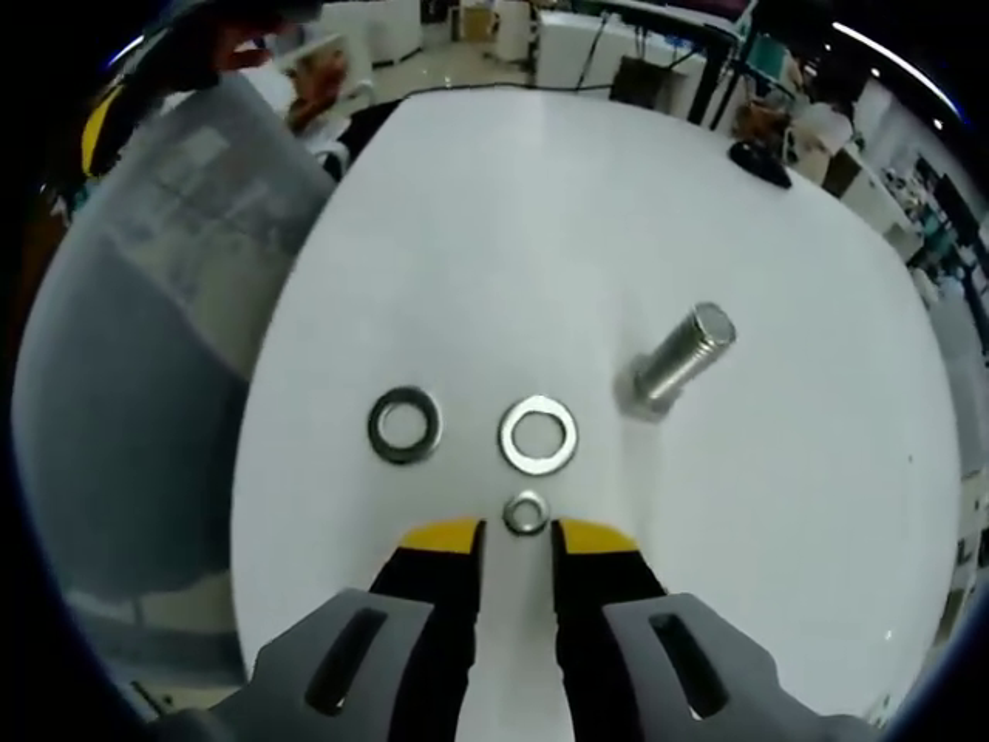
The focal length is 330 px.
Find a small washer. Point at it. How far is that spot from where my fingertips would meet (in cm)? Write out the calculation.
Where the fingertips would meet: pixel (516, 527), depth ≈ 12.5 cm
Small washer: pixel (529, 512), depth ≈ 12.9 cm
Ahead = object depth - fingertip depth = 12.9 - 12.5 = 0.4 cm
Right of the fingertips ≈ 0.6 cm
Down from the fingertips ≈ -0.5 cm
Distance = √(ahead² + right² + down²) = √(0.4² + 0.6² + (-0.5)²) = 0.9 cm
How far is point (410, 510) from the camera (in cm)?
12.7
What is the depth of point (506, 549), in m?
0.12
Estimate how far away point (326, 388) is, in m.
0.15
